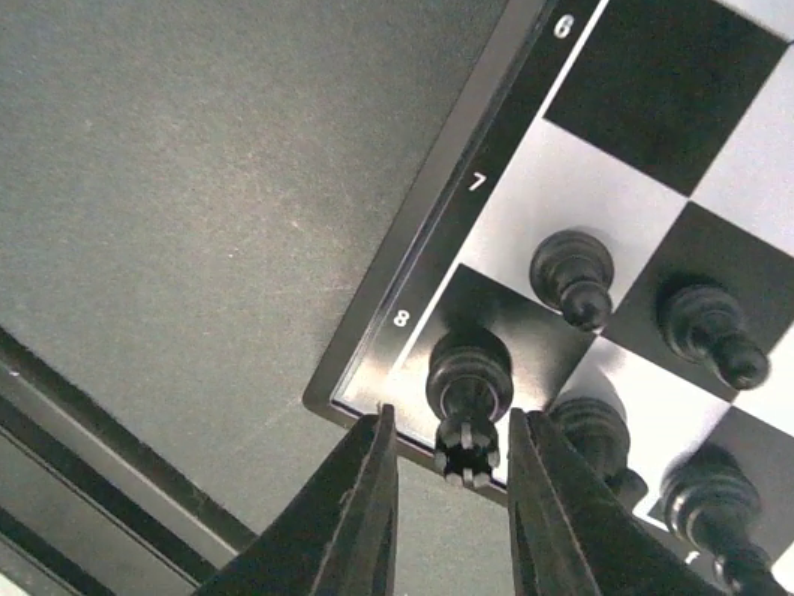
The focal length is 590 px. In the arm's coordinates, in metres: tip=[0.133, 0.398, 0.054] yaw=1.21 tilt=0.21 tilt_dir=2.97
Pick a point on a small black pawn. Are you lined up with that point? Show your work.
Small black pawn: pixel (571, 267)
Spot straight below the gripper: (451, 433)
Gap right in the picture ≈ 0.021 m
Gap up in the picture ≈ 0.025 m
Picture right, in the arm's axes = (cos(yaw), sin(yaw)) = (cos(1.21), sin(1.21)) = (0.353, 0.936)
Picture up, in the arm's axes = (-sin(yaw), cos(yaw)) = (-0.936, 0.353)
Move = gap right × picture right + gap up × picture up = 0.021 × (0.353, 0.936) + 0.025 × (-0.936, 0.353) = (-0.016, 0.028) m
Target = tip + move = (0.133, 0.398) + (-0.016, 0.028) = (0.117, 0.426) m
Distance to move = √((-0.016)² + 0.028²) = 0.032 m
Lined up (within 0.02 m)? 0.032 ≥ 0.02, so no
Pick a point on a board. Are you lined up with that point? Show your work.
Board: pixel (704, 113)
Spot straight below the gripper: (451, 433)
Gap right in the picture ≈ 0.046 m
Gap up in the picture ≈ 0.051 m
Picture right, in the arm's axes = (cos(yaw), sin(yaw)) = (cos(1.21), sin(1.21)) = (0.353, 0.936)
Picture up, in the arm's axes = (-sin(yaw), cos(yaw)) = (-0.936, 0.353)
Move = gap right × picture right + gap up × picture up = 0.046 × (0.353, 0.936) + 0.051 × (-0.936, 0.353) = (-0.031, 0.061) m
Target = tip + move = (0.133, 0.398) + (-0.031, 0.061) = (0.102, 0.459) m
Distance to move = √((-0.031)² + 0.061²) = 0.068 m
Lined up (within 0.02 m)? 0.068 ≥ 0.02, so no
